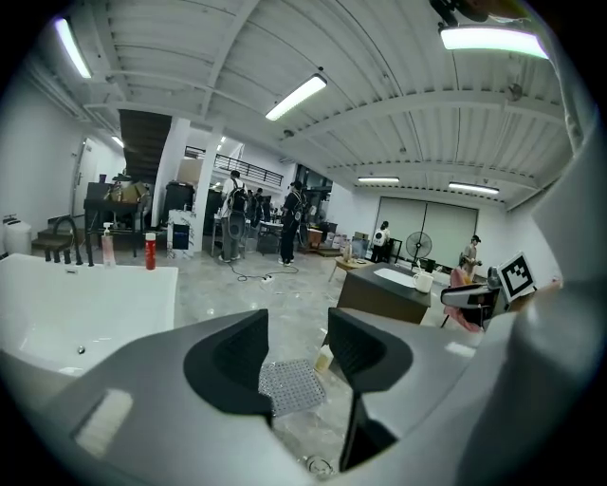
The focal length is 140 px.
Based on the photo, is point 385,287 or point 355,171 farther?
point 355,171

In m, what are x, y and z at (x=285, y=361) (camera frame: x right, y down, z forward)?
(-0.101, 0.873, 0.850)

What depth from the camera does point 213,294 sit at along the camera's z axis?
143.1 centimetres

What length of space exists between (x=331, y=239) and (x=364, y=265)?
10.742 feet

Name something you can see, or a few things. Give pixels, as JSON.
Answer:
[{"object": "mat", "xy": [292, 386]}]

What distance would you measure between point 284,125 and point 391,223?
451.4 centimetres

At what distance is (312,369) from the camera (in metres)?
0.81

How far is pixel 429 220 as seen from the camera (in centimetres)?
374.7

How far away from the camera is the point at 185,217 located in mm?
1954

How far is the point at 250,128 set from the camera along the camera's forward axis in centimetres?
261.1

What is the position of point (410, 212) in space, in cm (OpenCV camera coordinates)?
(369.9, -95.4, 406.1)

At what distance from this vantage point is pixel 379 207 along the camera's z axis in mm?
4748

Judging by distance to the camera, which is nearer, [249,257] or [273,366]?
[273,366]

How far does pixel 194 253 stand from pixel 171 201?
1.14 metres

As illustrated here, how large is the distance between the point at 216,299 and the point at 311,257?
9.957 feet

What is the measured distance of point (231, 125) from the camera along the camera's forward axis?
2.35 meters

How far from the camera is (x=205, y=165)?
2.28 meters

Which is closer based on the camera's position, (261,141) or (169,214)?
(169,214)
